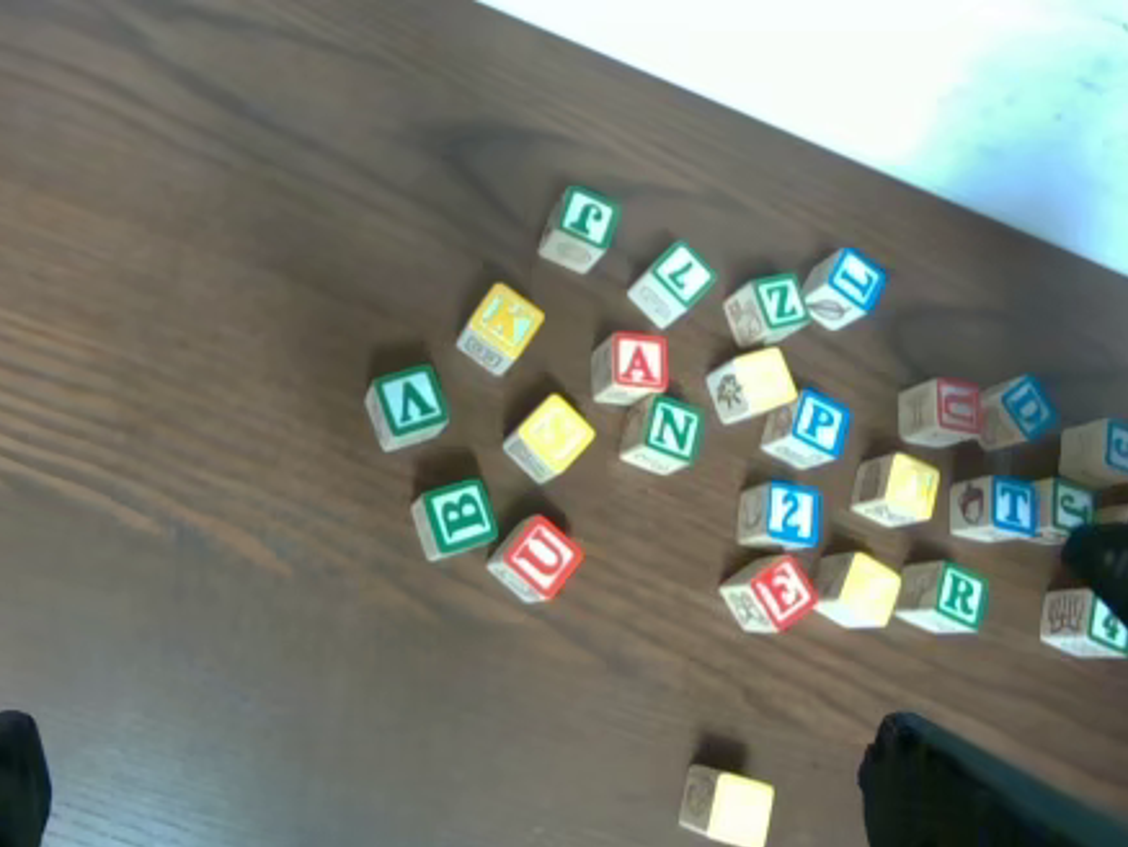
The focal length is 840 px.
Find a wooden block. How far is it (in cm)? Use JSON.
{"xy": [747, 386], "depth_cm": 44.4}
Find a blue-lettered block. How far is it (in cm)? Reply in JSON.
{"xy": [806, 429], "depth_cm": 44.6}
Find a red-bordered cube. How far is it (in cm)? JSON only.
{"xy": [633, 357], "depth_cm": 43.2}
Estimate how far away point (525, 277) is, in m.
0.46
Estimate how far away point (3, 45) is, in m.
0.43
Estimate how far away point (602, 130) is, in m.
0.49
